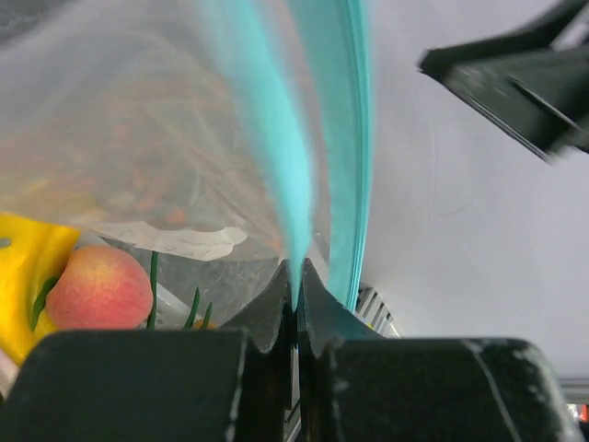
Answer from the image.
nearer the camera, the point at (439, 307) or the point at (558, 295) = point at (558, 295)
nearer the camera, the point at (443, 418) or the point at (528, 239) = point at (443, 418)
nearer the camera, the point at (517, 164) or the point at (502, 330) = point at (517, 164)
